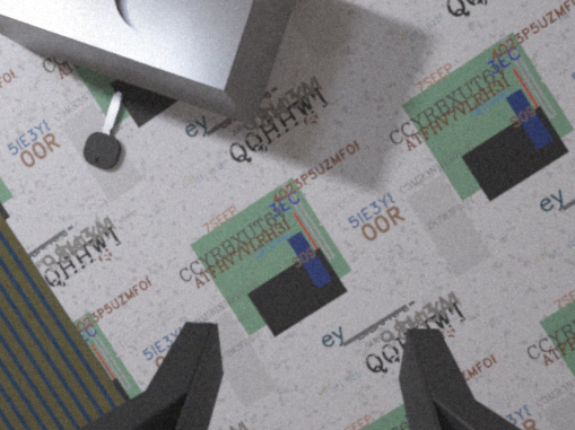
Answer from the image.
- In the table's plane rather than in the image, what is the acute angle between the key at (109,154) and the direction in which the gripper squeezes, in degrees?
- roughly 72°
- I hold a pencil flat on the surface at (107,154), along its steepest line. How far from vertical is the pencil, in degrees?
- roughly 90°
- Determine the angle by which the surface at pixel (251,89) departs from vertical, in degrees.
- roughly 0°
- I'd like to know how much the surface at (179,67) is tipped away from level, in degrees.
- roughly 0°
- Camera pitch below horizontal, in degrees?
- roughly 83°
